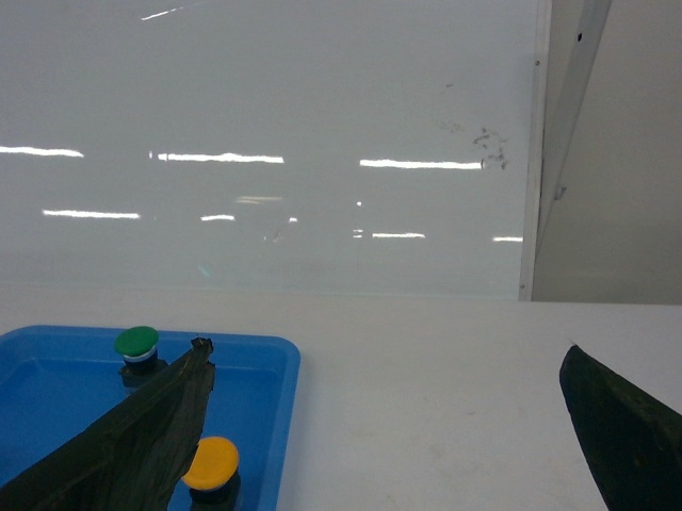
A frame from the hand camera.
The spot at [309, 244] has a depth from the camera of 61.1 centimetres.
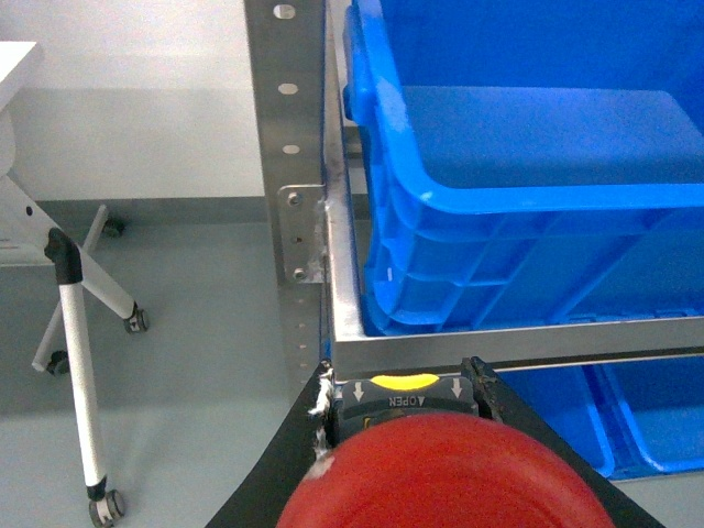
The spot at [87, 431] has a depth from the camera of 83.4 centimetres.
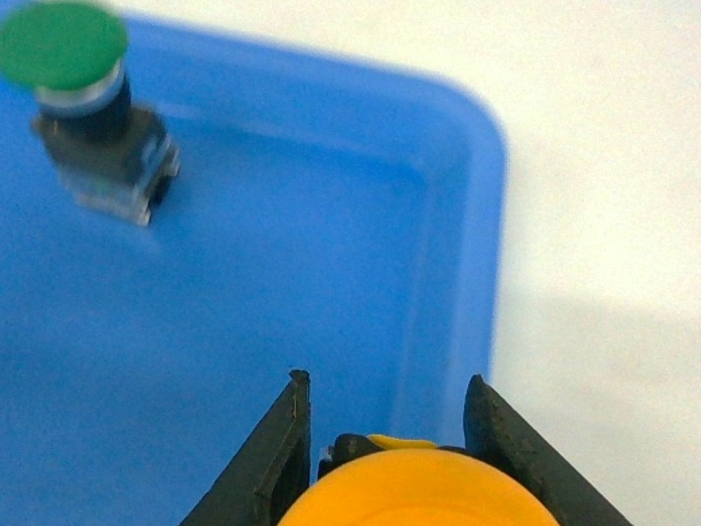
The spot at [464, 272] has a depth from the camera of 18.3 centimetres.
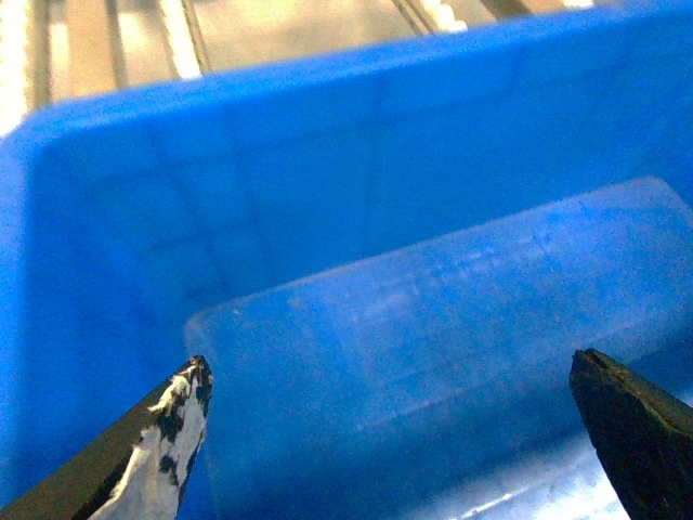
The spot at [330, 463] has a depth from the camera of 25.9 centimetres.
